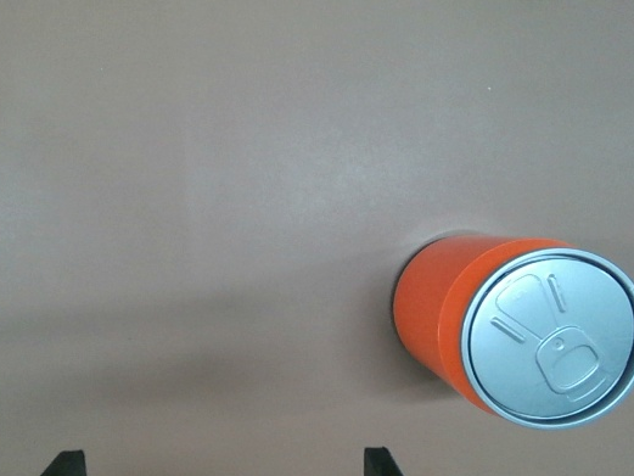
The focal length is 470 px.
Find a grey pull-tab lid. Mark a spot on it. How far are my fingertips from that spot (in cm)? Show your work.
Where the fingertips would meet: at (226, 455), depth ≈ 16.4 cm
Grey pull-tab lid: at (553, 324), depth ≈ 41.7 cm
Ahead = object depth - fingertip depth = 41.7 - 16.4 = 25.3 cm
Right of the fingertips ≈ 27.5 cm
Down from the fingertips ≈ -2.4 cm
Straight-line distance = √(ahead² + right² + down²) = √(25.3² + 27.5² + (-2.4)²) = 37.4 cm
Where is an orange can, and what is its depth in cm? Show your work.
Position in the image: (526, 322)
Opposite edges: (513, 421), (523, 239)
Apparent span = √((523 - 513)² + (421 - 239)²) = 182 px
Real span ≈ 16.8 cm
Distance = focal length · real span / apparent span = 470 · 16.8 / 182 = 43.4 cm
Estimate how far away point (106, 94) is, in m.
0.59
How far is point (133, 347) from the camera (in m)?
0.63
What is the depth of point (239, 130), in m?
0.59
